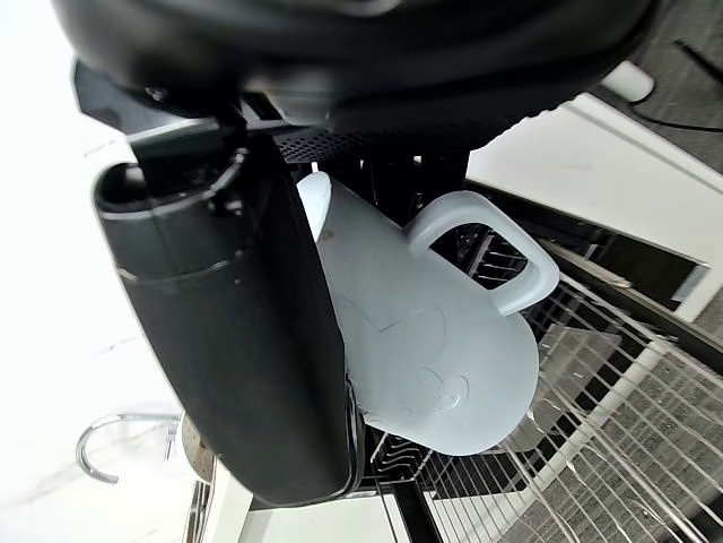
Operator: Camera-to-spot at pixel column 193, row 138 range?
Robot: Around 2.1 inches.
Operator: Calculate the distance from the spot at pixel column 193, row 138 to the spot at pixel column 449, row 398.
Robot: The distance is about 4.5 inches.
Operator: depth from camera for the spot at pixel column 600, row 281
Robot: Estimated at 15.0 inches.
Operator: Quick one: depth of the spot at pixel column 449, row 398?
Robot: It's about 5.0 inches away.
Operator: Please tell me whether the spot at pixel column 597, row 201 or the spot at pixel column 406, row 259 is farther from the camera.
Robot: The farther one is the spot at pixel column 597, row 201.
